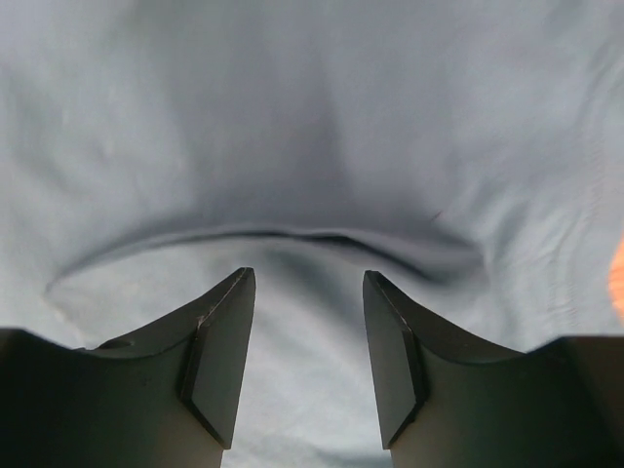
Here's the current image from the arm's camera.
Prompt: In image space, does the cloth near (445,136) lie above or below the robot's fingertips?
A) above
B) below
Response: A

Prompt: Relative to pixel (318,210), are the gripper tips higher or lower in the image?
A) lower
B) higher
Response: A

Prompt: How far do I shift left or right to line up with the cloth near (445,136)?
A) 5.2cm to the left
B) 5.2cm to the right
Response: B

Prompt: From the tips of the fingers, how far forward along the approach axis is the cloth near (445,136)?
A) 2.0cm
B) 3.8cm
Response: B

